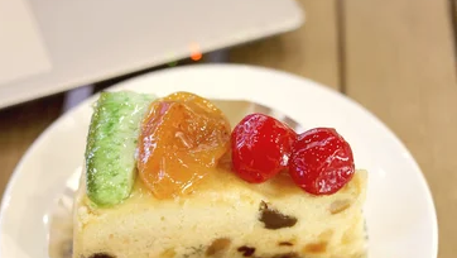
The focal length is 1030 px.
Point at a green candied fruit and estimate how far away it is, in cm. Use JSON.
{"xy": [114, 146], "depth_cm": 35.7}
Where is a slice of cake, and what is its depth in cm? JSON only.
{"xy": [210, 191], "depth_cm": 35.2}
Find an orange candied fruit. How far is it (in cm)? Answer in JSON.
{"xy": [181, 143], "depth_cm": 35.2}
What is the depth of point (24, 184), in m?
0.37
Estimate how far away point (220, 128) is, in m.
0.36
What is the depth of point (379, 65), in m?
0.43
